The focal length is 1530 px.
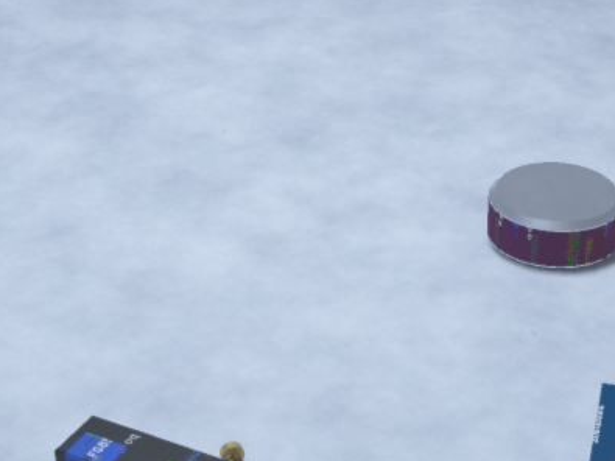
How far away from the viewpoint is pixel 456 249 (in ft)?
3.174

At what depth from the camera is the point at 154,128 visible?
1122 millimetres

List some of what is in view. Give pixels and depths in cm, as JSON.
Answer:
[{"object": "can", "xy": [555, 215], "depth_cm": 93.3}, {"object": "bolt", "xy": [238, 457], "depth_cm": 78.0}]

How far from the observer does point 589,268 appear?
0.946 metres

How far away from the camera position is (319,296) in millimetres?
924
